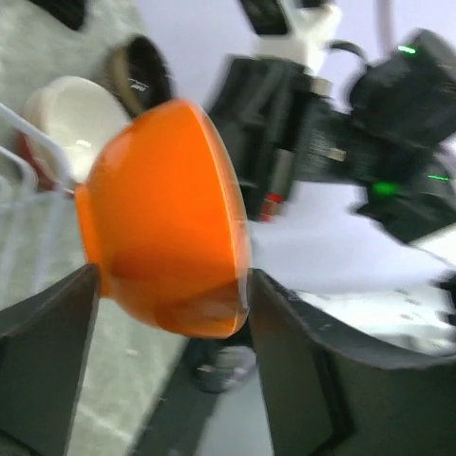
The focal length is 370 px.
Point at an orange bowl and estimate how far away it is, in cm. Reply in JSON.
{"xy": [162, 214], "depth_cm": 13.5}
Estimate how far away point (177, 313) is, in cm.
14.7
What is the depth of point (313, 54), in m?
0.234
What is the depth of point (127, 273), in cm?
14.5
